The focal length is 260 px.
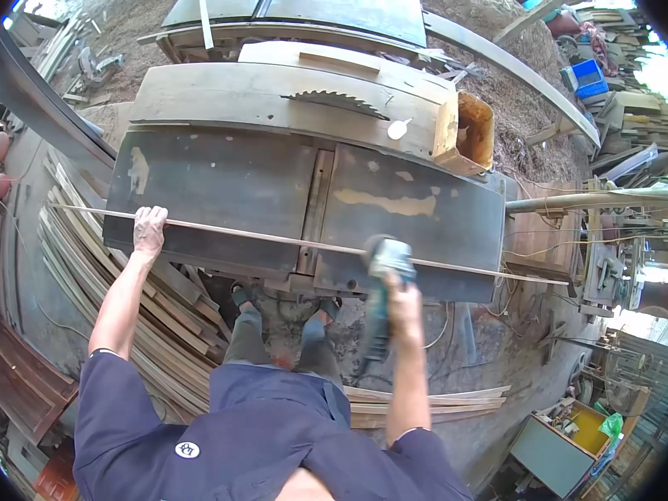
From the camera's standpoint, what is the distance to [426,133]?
61.1cm

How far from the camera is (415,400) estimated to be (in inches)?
15.77

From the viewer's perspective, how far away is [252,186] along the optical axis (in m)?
0.58

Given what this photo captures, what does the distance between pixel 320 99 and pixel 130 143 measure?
0.54m

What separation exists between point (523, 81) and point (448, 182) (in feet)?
4.08

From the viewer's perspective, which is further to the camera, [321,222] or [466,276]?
[466,276]

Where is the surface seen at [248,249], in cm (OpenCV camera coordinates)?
(-20.3, -0.2, 58.9)

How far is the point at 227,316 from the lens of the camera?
4.176 ft

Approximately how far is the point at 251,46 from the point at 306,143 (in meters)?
0.35

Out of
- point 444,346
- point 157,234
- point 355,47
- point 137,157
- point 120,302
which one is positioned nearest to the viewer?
point 120,302

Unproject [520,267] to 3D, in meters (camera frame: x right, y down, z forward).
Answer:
(1.377, 0.129, 1.521)

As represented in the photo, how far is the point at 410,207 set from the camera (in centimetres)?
65.0

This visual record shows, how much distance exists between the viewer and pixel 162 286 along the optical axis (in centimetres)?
113.2

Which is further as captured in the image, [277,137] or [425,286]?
[425,286]

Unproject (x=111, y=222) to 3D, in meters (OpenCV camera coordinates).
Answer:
(-0.586, -0.073, 0.483)

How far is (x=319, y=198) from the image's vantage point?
61.2 cm

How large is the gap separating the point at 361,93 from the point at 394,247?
419 mm

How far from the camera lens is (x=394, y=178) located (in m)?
0.64

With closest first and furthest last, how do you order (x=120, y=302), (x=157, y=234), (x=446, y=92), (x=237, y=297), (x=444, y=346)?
(x=120, y=302)
(x=157, y=234)
(x=446, y=92)
(x=237, y=297)
(x=444, y=346)

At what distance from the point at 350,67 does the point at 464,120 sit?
1.141 feet

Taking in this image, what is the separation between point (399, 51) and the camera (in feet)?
2.58

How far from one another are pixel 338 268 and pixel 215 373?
0.42 meters

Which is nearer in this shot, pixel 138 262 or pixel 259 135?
pixel 138 262
